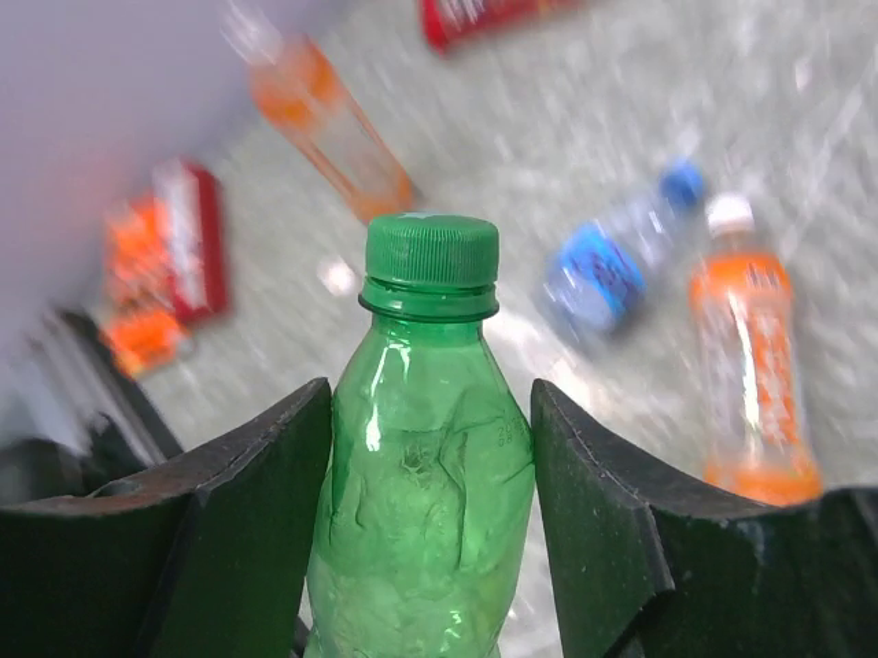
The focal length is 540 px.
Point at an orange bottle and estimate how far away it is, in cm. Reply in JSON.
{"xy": [299, 92], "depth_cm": 38.2}
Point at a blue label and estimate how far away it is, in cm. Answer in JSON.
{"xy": [590, 254], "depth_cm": 38.3}
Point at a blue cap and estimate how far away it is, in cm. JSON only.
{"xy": [681, 181], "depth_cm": 41.7}
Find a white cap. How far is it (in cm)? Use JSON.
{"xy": [730, 213], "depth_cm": 38.3}
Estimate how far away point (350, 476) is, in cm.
12.3
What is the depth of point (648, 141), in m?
0.470
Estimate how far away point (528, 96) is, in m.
0.529
